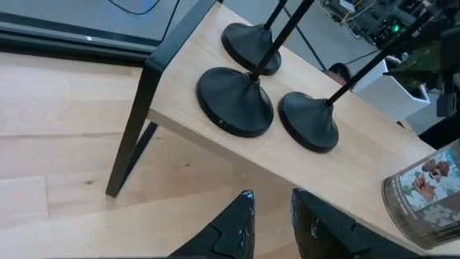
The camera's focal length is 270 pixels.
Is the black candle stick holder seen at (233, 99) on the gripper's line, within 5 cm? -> yes
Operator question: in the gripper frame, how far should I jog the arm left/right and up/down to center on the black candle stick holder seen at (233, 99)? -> 2.0 cm left, then 2.3 cm up
